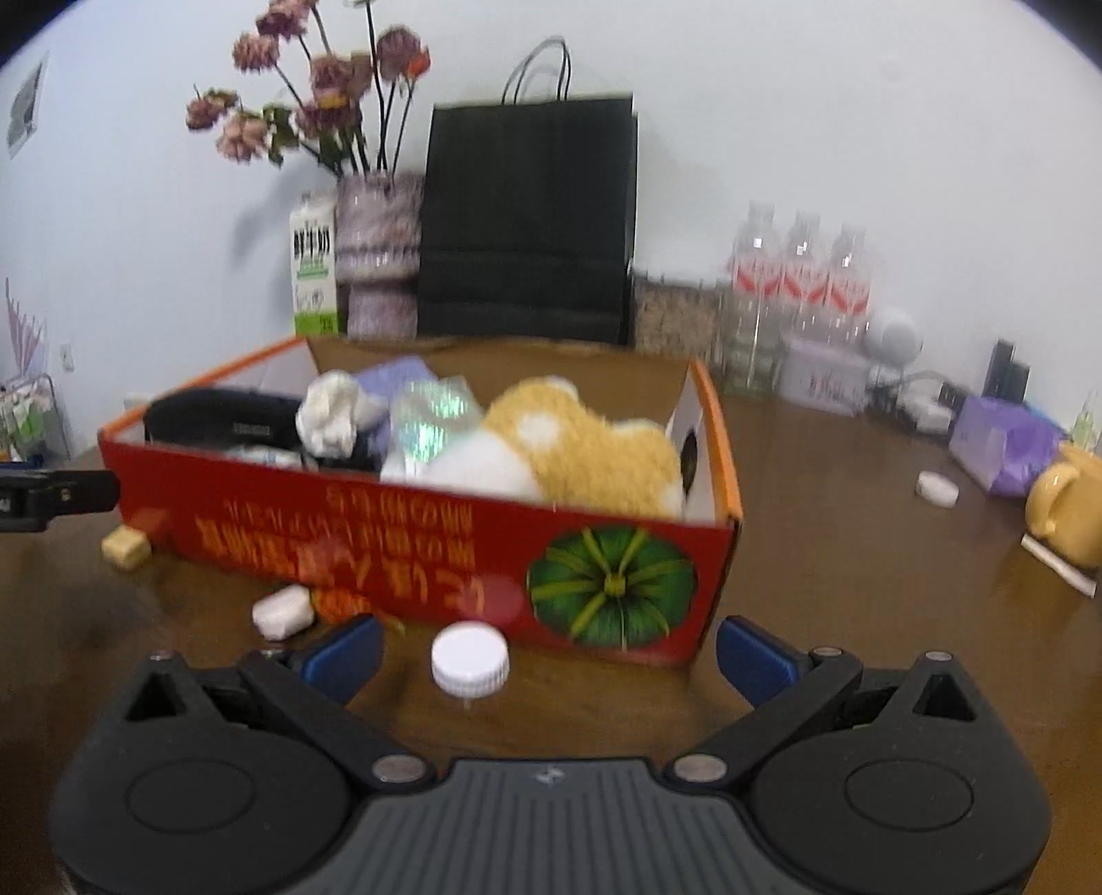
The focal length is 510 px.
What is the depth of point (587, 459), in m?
0.223
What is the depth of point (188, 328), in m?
0.847
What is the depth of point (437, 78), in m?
0.540
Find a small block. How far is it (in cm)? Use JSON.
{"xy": [126, 548], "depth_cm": 21.7}
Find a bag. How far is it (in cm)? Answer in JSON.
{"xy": [527, 221], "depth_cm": 53.4}
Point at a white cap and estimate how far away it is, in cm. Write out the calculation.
Pixel: (470, 659)
Opposite edges: (430, 661), (510, 661)
Apparent size = 510 − 430 = 80 px
Real size ≈ 3.0 cm
Depth = focal length × real size ÷ apparent size = 510 × 3.0 ÷ 80 = 19.1 cm
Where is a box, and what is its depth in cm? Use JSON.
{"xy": [428, 551], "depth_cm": 18.6}
